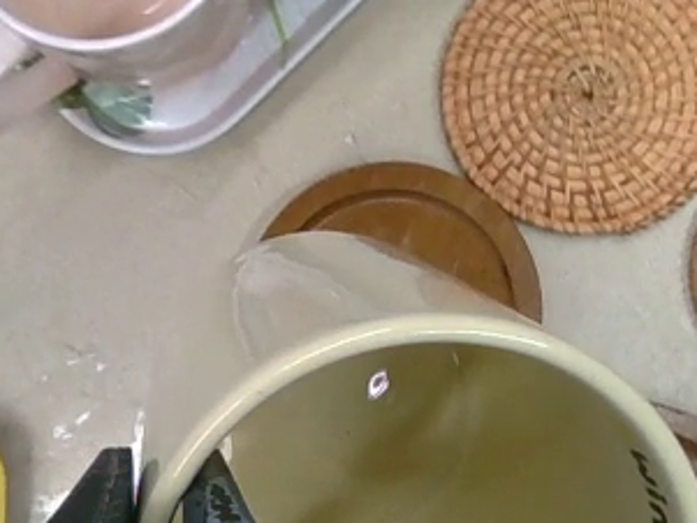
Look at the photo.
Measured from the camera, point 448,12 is 352 mm away.
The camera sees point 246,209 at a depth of 344 mm.
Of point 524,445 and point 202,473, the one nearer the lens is point 202,473.
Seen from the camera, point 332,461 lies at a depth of 219 mm.
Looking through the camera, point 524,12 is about 351 mm away.
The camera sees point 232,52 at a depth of 342 mm.
